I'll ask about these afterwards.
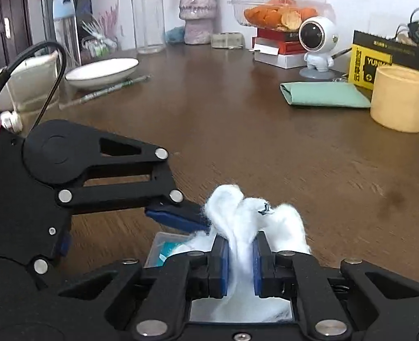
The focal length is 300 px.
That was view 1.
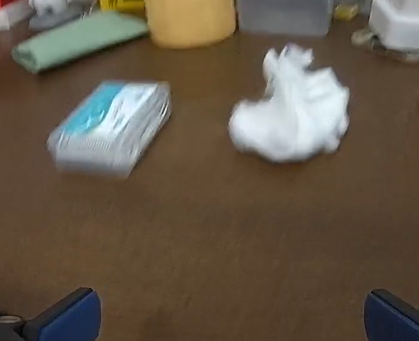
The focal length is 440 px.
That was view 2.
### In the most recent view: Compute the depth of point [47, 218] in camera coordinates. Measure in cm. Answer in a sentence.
It's 24.3 cm away.

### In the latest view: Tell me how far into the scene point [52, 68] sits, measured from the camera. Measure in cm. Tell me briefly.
About 42.3 cm.

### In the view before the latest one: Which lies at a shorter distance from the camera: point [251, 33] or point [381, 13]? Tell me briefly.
point [381, 13]

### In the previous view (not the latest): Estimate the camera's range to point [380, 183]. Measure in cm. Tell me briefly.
About 26.2 cm from the camera.

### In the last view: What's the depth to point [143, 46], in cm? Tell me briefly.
Close to 44.0 cm.

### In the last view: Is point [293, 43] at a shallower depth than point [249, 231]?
No.

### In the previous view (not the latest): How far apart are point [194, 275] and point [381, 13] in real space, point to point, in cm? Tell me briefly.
Straight line: 61.4 cm.

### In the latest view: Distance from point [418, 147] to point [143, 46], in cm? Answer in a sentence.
The distance is about 28.9 cm.

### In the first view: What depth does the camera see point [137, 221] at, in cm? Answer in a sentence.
The depth is 24.6 cm.

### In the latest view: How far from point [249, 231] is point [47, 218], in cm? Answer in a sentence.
It's about 11.4 cm.

